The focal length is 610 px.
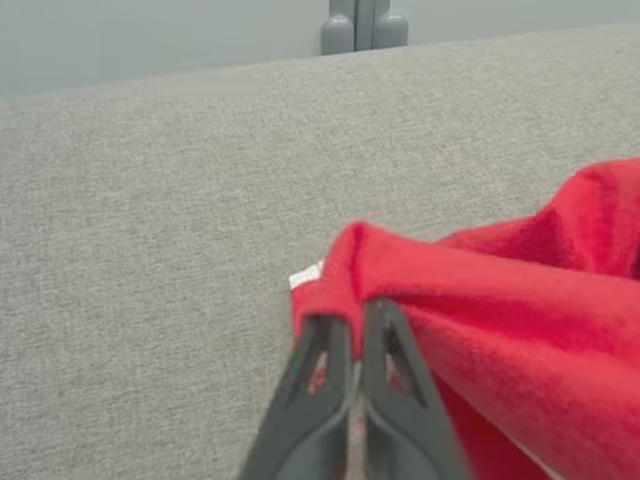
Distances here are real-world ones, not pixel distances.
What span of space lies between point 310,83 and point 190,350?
7.76 inches

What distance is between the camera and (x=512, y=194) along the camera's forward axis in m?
0.268

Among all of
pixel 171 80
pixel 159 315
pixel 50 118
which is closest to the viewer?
pixel 159 315

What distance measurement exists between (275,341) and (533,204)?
13.1 cm

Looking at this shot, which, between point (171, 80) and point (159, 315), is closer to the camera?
point (159, 315)

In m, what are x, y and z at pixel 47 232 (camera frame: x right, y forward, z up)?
(-0.111, 0.250, 0.003)

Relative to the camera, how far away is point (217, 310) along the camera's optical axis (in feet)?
0.715

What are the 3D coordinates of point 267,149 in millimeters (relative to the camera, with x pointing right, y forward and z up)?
(-25, 295, 43)

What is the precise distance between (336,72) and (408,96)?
5.2 centimetres

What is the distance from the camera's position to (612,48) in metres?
0.398

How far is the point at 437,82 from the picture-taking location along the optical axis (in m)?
0.355

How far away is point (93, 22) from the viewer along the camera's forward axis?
2.186 feet

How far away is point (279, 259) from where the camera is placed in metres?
0.237

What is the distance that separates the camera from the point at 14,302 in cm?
22.2

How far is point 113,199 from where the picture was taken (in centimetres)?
26.6

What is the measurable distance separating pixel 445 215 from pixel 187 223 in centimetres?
10.7

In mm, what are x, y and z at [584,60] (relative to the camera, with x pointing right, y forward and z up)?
(165, 381, 112)

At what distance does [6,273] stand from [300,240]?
11.3 cm

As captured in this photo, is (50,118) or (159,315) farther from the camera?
(50,118)

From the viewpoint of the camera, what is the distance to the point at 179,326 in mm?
213

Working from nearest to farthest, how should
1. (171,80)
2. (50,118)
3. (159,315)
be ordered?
(159,315), (50,118), (171,80)

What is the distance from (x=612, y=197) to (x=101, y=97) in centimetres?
28.1
